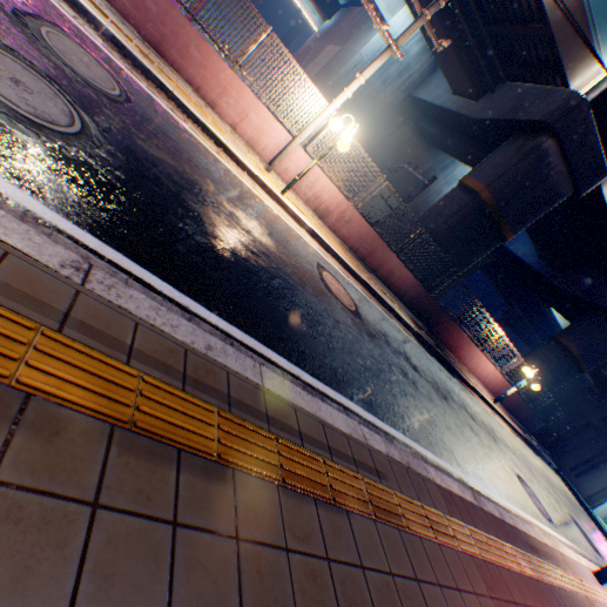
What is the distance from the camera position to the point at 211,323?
3.22 m

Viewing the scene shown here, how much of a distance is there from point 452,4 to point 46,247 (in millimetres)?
16937

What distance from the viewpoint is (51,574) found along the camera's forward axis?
119 centimetres

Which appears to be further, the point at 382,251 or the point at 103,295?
the point at 382,251

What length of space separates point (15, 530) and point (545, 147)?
55.0ft

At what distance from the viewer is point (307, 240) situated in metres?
8.96

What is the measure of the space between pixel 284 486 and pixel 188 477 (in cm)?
71

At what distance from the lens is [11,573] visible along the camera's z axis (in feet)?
3.69

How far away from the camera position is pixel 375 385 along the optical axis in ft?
18.8

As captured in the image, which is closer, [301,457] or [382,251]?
[301,457]

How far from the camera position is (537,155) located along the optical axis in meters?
13.4

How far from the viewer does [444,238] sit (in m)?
15.0

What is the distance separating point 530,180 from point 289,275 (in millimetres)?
12735

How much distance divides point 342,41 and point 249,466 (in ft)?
84.0

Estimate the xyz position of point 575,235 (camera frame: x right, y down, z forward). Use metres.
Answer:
(16.17, -4.10, 21.95)

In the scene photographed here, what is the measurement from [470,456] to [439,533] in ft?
15.3

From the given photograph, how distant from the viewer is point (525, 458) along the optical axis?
14889 millimetres

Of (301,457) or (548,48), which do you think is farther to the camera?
(548,48)

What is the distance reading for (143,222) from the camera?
339 centimetres

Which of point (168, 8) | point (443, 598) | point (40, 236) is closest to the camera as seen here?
point (40, 236)

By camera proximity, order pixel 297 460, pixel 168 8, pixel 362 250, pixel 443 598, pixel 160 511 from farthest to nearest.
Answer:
pixel 362 250 → pixel 168 8 → pixel 443 598 → pixel 297 460 → pixel 160 511

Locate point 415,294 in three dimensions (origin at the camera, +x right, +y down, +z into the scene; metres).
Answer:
(4.23, -0.40, 14.21)

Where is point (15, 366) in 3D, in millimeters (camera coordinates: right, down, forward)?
(-1108, 238, 1476)
